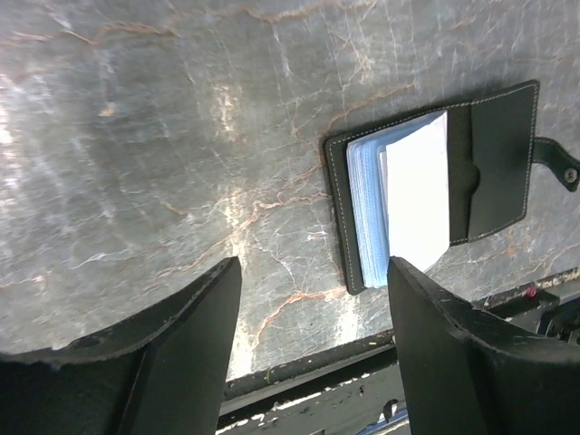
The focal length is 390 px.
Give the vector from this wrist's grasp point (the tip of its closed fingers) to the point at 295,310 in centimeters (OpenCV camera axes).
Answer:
(-0.5, 3.8, 9.4)

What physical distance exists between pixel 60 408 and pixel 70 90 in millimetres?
140

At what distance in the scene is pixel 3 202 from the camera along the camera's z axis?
0.528 ft

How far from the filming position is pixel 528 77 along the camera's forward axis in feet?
0.845

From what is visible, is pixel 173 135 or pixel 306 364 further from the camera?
pixel 306 364

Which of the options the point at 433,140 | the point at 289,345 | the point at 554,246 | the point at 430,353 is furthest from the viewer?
the point at 554,246

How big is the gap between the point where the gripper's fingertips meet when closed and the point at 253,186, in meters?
0.069

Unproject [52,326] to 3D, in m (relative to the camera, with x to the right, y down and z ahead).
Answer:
(-0.108, 0.050, 0.186)

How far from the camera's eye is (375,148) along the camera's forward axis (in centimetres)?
20.0

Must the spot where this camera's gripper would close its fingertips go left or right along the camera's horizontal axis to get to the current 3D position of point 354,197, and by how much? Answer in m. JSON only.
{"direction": "right", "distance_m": 0.028}

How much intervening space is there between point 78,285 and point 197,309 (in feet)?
0.377

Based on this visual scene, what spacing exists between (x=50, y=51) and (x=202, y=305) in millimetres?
118

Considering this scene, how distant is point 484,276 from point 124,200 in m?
0.278

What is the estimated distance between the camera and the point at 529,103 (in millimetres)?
246

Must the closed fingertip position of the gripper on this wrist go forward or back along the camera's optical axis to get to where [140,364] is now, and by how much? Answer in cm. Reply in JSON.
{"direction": "back", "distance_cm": 8.3}

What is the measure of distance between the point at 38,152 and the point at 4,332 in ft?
0.267

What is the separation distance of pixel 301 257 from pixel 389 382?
0.152m

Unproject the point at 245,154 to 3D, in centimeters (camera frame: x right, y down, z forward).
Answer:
(-2.1, -3.1, 19.4)

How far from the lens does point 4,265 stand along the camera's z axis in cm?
16.9

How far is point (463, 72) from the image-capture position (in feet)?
0.764

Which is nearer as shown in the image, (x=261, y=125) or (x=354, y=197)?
(x=261, y=125)

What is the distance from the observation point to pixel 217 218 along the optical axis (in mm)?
200

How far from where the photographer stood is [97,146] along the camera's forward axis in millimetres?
167

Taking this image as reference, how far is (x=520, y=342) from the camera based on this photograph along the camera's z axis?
6.9 centimetres

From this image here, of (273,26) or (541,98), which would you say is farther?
(541,98)

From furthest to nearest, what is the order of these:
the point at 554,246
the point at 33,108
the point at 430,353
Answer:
the point at 554,246 > the point at 33,108 > the point at 430,353

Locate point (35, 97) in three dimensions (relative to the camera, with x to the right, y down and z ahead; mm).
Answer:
(-95, -45, 153)
